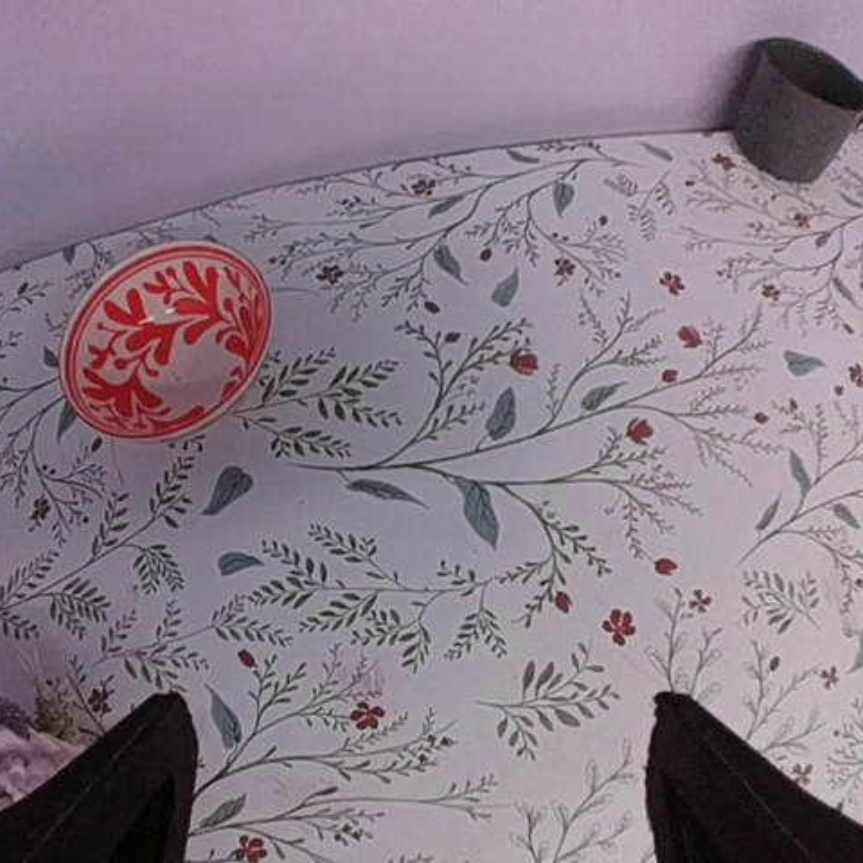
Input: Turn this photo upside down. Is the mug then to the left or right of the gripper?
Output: left
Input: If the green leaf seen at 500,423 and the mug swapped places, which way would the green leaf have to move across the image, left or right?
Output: right
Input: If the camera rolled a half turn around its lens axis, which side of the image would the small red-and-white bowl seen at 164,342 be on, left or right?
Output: right
